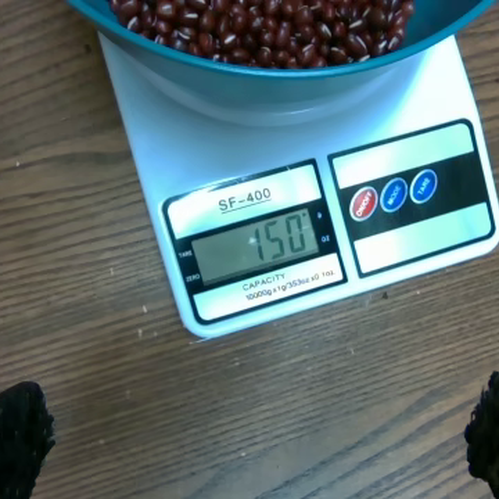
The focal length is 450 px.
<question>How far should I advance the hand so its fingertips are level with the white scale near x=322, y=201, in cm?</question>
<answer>About 11.5 centimeters, forward only.</answer>
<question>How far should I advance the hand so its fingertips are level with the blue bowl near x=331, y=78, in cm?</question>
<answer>About 5.4 centimeters, forward only.</answer>
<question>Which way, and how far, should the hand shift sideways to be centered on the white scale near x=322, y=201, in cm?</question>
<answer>2.3 centimeters right, more or less.</answer>
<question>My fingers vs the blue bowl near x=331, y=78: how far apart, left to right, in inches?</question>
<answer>My estimate is 0.7 inches right.</answer>
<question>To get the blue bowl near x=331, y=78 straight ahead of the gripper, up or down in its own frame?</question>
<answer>Move the gripper up.</answer>
